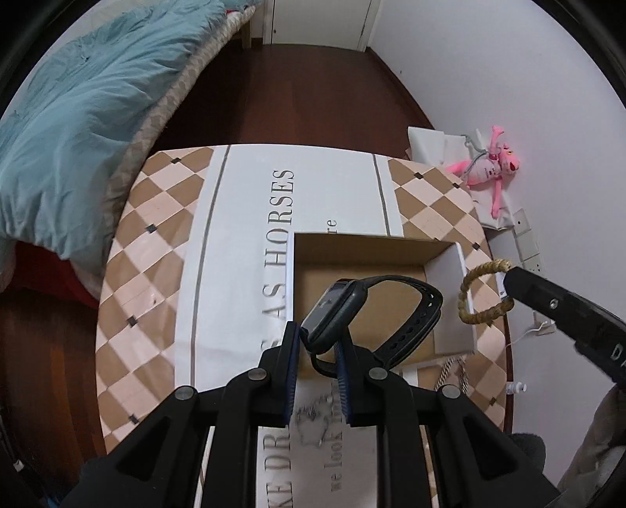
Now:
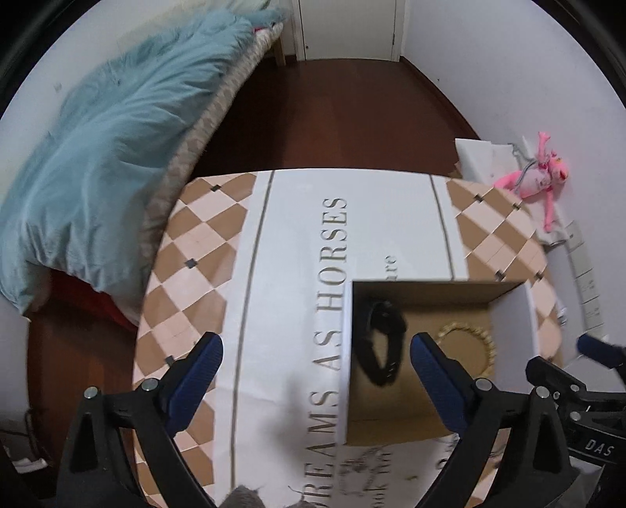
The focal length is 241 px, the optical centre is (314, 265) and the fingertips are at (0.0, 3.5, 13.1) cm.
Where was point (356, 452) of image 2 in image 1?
[308, 399]
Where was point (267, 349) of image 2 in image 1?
[220, 302]
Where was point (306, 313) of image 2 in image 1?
[255, 269]
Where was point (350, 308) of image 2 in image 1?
[291, 253]
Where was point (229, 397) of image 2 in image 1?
[187, 351]
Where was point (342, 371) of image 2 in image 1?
[287, 316]
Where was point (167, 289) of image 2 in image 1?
[129, 254]
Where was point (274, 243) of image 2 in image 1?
[228, 208]
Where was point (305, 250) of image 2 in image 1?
[255, 214]
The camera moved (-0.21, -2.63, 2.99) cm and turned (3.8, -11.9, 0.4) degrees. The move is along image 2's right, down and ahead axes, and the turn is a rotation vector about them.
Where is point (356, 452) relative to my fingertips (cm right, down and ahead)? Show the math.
Same point in image 1: (308, 399)
Lens distortion: too large to triangulate
Depth by eye: about 17.4 cm
Right of the camera: about 4.0 cm
Down from the camera: about 17.7 cm
From the fingertips = (right, down, depth) - fingertips = (4.0, 17.7, 17.4) - (0.0, 3.5, 13.1) = (4.0, 14.2, 4.3) cm
Between the fingers? no
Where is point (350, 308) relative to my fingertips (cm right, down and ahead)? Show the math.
Same point in image 1: (291, 253)
Lens distortion: small
Corrected for the turn = (291, 253) rotated by (-3.8, 11.9, -0.4) degrees = (341, 269)
Shift in y = 269 - 308 = -39 px
Pixels from centre = 269 - 265 = 4 px
Depth = (focal length * move down - pixels from centre * move ahead) / shift = (241 * (-2.63) - 4 * 2.99) / (-39) = (-633.83 - 11.96) / (-39) = -645.79 / (-39) = 16.6 cm
Right of the camera = (x - centre x) * depth / focal length = (350 - 314) * 16.6 / 241 = 2.5 cm
Down from the camera = (y - centre y) * depth / focal length = (308 - 265) * 16.6 / 241 = 3.0 cm
From the fingertips = (right, down, depth) - fingertips = (2.5, 3.0, 16.6) - (0.0, 3.5, 13.1) = (2.5, -0.5, 3.5) cm
Between the fingers? no
